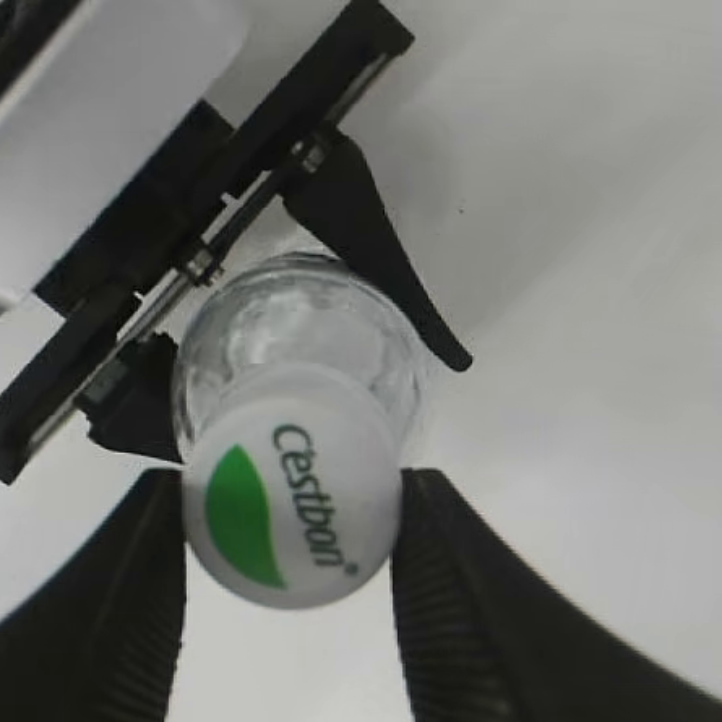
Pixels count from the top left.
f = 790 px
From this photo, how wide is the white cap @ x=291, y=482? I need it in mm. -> 29
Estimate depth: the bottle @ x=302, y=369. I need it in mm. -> 114
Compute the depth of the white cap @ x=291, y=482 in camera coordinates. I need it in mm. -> 103
